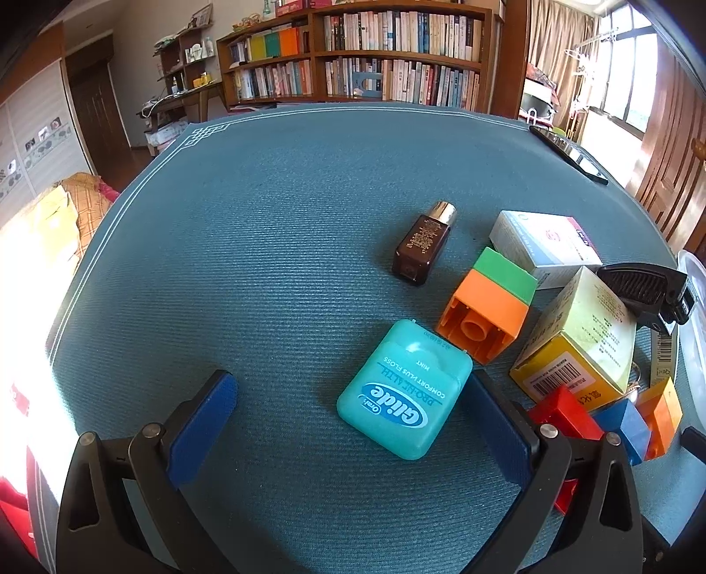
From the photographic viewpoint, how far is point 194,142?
30.3 cm

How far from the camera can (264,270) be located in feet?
0.487

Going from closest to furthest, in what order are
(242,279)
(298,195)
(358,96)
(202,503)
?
(202,503)
(242,279)
(298,195)
(358,96)

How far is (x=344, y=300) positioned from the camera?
0.443 ft

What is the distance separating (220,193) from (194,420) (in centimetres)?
19.4

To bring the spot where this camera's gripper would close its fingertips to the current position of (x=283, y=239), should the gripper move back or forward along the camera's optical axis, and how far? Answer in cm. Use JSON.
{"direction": "forward", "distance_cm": 3.3}

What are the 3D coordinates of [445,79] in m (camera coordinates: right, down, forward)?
(0.396, -0.881, 0.794)

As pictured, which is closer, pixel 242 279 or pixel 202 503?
pixel 202 503

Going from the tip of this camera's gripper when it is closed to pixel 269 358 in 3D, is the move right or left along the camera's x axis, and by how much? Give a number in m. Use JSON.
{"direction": "left", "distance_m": 0.036}

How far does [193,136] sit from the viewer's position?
32.3 cm

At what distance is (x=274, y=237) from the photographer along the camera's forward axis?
0.165 m

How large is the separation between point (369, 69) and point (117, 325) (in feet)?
4.372

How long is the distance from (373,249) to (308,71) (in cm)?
144.8

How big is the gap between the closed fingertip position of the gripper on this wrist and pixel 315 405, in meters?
0.031

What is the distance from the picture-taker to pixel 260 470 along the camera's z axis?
3.44 inches

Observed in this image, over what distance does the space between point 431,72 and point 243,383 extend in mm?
1242

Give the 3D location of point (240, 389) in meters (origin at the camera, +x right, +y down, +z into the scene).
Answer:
(-0.047, 0.041, 0.108)

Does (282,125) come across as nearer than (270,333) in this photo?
No

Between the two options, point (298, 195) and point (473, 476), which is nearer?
point (473, 476)

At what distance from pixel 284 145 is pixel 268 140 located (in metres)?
0.034

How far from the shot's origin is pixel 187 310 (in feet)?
0.437

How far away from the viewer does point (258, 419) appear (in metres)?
0.100

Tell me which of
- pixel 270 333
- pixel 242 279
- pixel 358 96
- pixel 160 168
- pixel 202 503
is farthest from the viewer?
pixel 358 96

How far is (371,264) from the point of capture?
5.86 inches

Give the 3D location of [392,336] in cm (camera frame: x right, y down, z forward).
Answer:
(1.8, 1.6, 10.6)

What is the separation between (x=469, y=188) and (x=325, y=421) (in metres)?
0.203

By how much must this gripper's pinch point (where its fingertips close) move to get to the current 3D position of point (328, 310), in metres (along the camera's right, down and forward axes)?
(-0.010, -0.027, 0.001)
